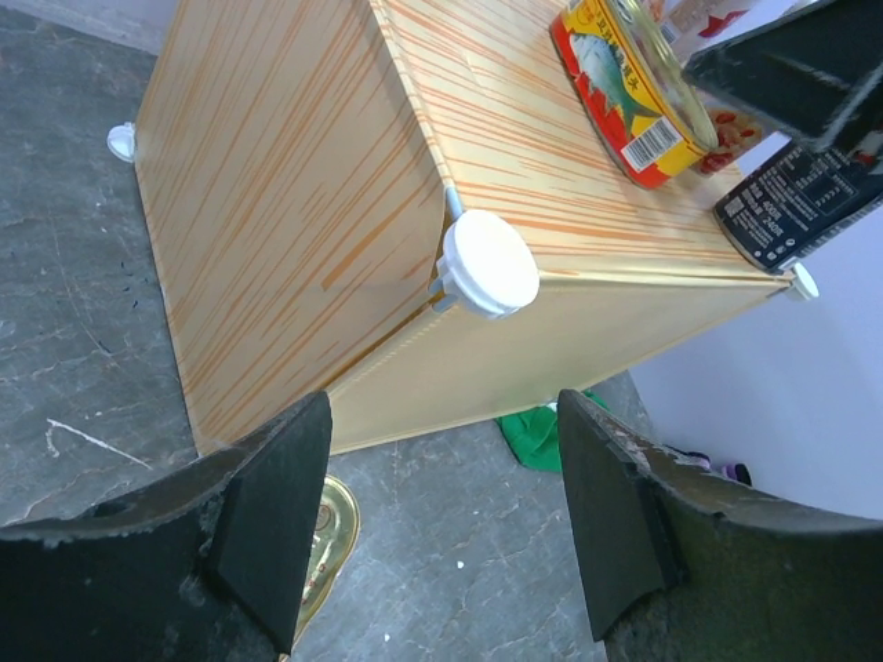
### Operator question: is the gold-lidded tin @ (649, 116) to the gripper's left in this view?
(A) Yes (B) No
B

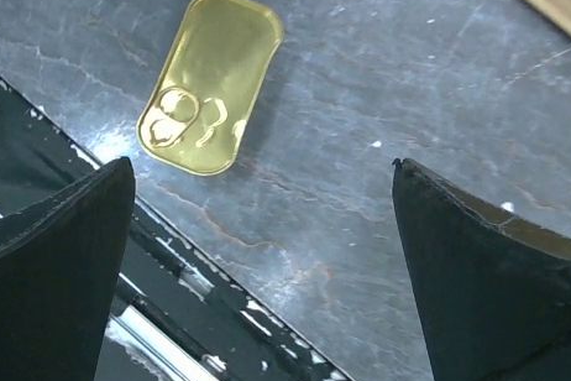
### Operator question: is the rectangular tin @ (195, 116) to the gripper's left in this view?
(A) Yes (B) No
A

